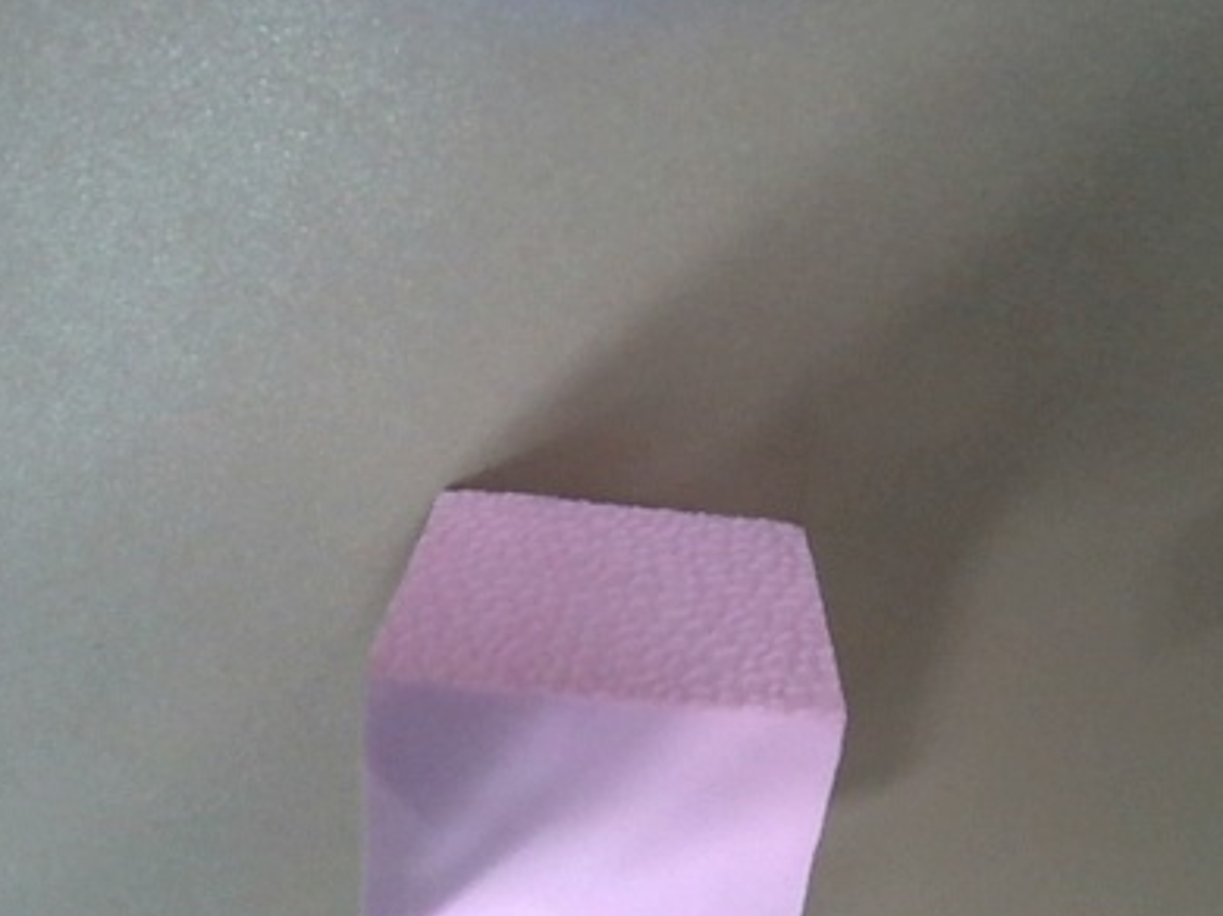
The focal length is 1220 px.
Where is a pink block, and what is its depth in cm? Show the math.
Pixel: (603, 729)
Endpoints: (369, 765), (826, 797)
Size in pixels = √((826 - 369)² + (797 - 765)²) = 458 px
Actual size ≈ 5.7 cm
Distance from the camera = focal length · actual size / size in pixels = 1220 · 5.7 / 458 = 15.2 cm
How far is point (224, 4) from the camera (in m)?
0.167
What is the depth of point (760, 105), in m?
0.174
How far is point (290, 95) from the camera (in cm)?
17.3
